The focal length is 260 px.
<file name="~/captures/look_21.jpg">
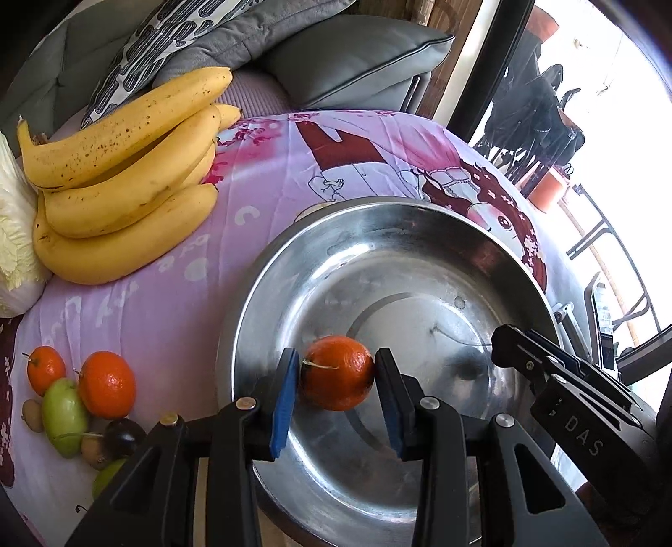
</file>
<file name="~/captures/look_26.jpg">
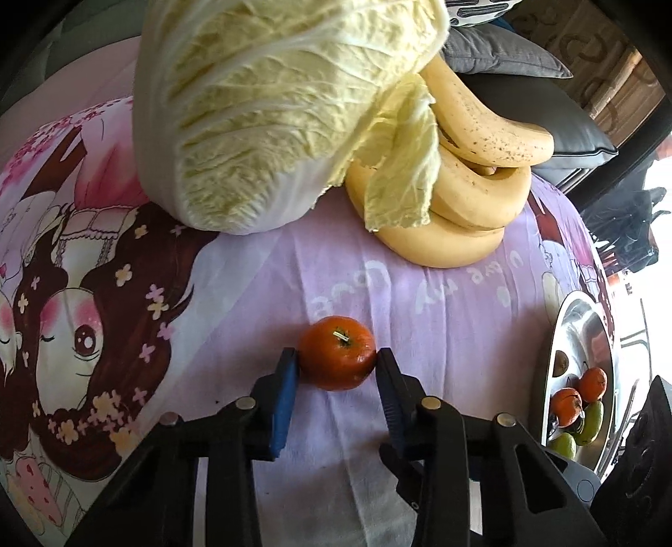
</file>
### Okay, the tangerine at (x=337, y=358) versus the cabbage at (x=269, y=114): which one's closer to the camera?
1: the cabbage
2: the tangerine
1: the cabbage

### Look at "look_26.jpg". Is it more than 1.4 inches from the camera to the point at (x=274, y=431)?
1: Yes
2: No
1: Yes

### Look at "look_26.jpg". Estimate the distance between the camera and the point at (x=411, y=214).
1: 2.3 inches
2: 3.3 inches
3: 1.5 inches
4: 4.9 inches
2: 3.3 inches

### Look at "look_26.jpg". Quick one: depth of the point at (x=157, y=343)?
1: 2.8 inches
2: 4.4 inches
2: 4.4 inches

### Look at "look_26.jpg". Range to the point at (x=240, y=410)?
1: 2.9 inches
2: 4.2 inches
1: 2.9 inches

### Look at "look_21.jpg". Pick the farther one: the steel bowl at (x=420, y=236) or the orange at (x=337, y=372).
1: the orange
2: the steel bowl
2: the steel bowl

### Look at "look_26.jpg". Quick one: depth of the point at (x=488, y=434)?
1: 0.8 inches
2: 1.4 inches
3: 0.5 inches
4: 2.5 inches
4: 2.5 inches

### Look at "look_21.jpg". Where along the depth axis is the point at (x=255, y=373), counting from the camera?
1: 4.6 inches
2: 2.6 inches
1: 4.6 inches

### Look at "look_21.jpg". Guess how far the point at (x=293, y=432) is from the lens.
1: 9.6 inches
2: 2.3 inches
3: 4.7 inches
3: 4.7 inches

